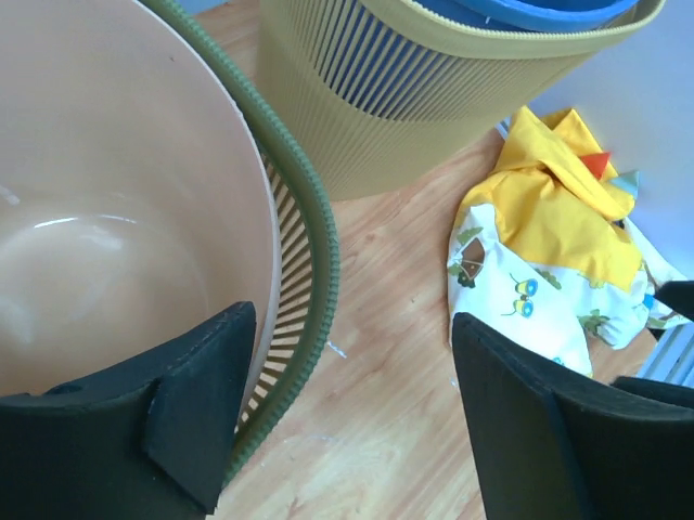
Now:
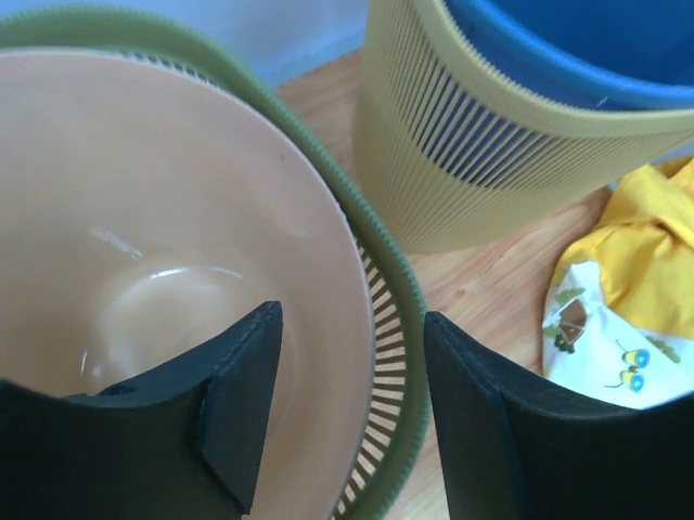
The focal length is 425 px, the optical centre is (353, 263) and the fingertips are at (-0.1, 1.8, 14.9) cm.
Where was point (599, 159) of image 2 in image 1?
[490, 86]
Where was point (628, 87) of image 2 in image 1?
[506, 6]
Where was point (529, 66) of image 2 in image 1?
out of view
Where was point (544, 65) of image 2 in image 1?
out of view
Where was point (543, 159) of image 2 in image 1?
[440, 84]
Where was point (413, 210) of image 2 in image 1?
[324, 152]
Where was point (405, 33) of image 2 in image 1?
out of view
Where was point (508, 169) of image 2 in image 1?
[409, 96]
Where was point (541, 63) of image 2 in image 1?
out of view
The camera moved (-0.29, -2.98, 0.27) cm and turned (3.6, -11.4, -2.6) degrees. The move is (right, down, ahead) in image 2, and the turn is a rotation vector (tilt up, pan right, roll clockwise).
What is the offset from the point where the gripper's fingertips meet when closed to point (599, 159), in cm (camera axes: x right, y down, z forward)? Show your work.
In image 1: (490, 86)
Lens distortion: small
Corrected for the turn = (490, 86) rotated by (-3.6, 11.4, 2.6) degrees = (594, 111)
Disparity in y = 111 - 159 = -48 px
Pixels from centre = 111 - 263 = -152 px
Depth = (focal length × move down - pixels from centre × move ahead) / disparity = (425 × (-2.98) - (-152) × 0.27) / (-48) = (-1266.5 - (-41.04)) / (-48) = -1225.46 / (-48) = 25.5 cm
Right of the camera ≈ 14.9 cm
Down from the camera ≈ -6.4 cm
From the fingertips = (right, down, depth) - fingertips = (14.9, -6.4, 25.5) - (-0.1, 1.8, 14.9) = (15.0, -8.2, 10.6) cm
Would the fingertips close on that exact spot? no
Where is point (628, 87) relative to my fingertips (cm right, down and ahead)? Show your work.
In image 1: (506, 6)
Lens distortion: small
Corrected for the turn = (506, 6) rotated by (-3.6, 11.4, 2.6) degrees = (615, 27)
Disparity in y = 27 - 87 = -60 px
Pixels from centre = 27 - 263 = -236 px
Depth = (focal length × move down - pixels from centre × move ahead) / disparity = (425 × (-2.98) - (-236) × 0.27) / (-60) = (-1266.5 - (-63.72)) / (-60) = -1202.78 / (-60) = 20.0 cm
Right of the camera ≈ 13.2 cm
Down from the camera ≈ -8.4 cm
From the fingertips = (right, down, depth) - fingertips = (13.2, -8.4, 20.0) - (-0.1, 1.8, 14.9) = (13.3, -10.2, 5.1) cm
Would the fingertips close on that exact spot? no
